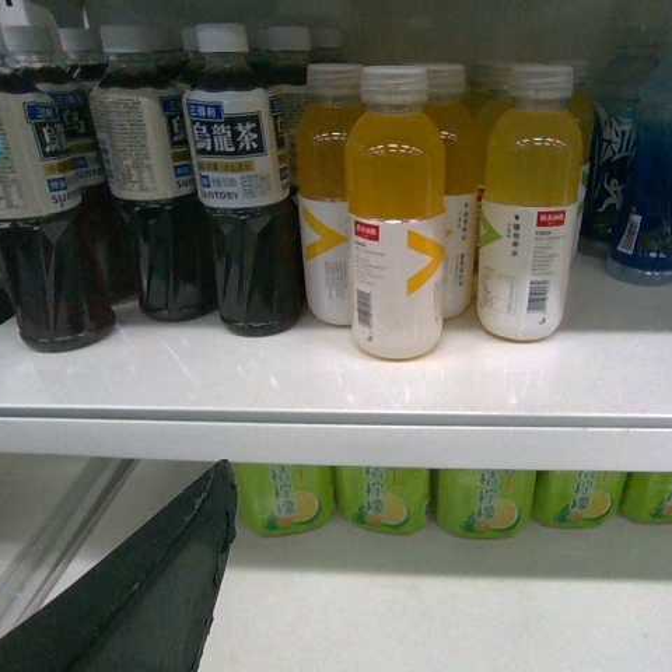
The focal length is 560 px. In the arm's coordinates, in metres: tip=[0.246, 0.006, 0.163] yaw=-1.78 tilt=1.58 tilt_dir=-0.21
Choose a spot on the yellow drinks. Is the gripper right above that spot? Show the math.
Yellow drinks: at (396, 210)
Where the gripper would land: below the image
Error right in the image ≈ -0.022 m
Error up in the image ≈ 0.259 m
Image right, in the arm's axes = (cos(yaw), sin(yaw)) = (cos(-1.78), sin(-1.78)) = (-0.208, -0.978)
Image up, in the arm's axes = (-sin(yaw), cos(yaw)) = (0.978, -0.208)
Move = error right × image right + error up × image up = -0.022 × (-0.208, -0.978) + 0.259 × (0.978, -0.208) = (0.258, -0.032) m
Goal = tip + move = (0.246, 0.006) + (0.258, -0.032) = (0.504, -0.026) m
Distance to move = √(0.258² + (-0.032)²) = 0.260 m
Lined up (within 0.02 m)? 0.260 ≥ 0.02, so no
